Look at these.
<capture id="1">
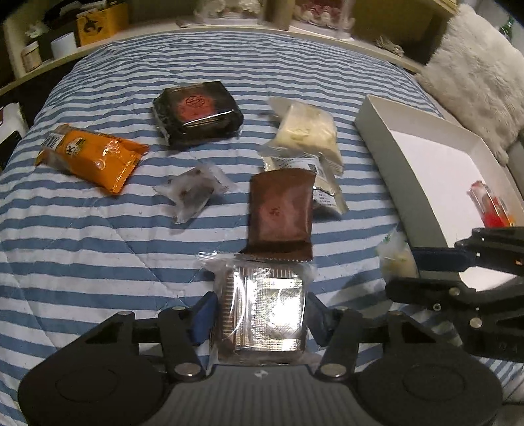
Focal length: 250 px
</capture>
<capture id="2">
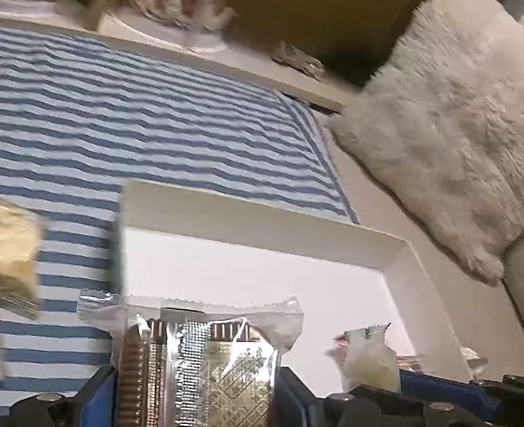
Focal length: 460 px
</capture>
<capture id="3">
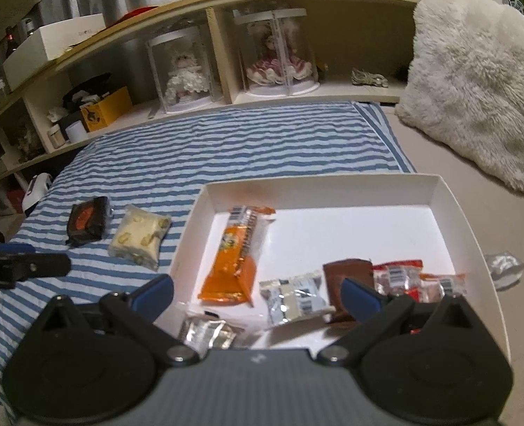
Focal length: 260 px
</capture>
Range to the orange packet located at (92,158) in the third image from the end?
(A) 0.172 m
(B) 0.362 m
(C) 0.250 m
(A)

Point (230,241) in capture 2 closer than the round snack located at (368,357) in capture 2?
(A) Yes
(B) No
(B)

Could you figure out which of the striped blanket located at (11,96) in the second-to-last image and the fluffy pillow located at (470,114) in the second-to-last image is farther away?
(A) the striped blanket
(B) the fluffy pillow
(B)

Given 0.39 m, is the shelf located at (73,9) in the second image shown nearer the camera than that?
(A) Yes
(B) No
(B)

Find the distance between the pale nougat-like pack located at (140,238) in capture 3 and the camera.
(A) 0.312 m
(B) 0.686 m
(A)

